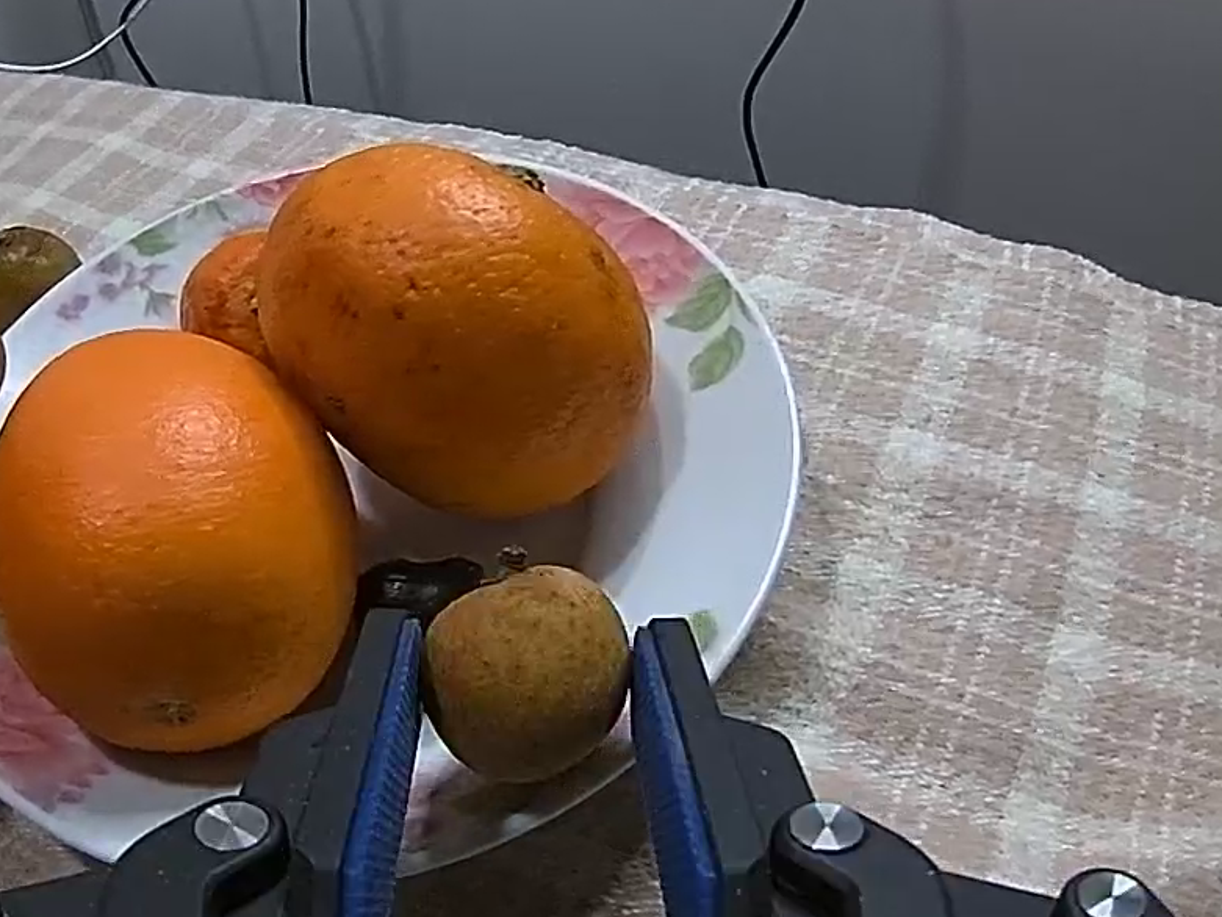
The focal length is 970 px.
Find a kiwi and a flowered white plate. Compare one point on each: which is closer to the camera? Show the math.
Kiwi: at (529, 658), depth ≈ 11.2 cm
Flowered white plate: at (686, 531), depth ≈ 16.4 cm
Compare the depths: 11.2 < 16.4
Answer: kiwi
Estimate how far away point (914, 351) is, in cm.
22.0
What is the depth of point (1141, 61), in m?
0.303
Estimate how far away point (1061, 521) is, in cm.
18.1
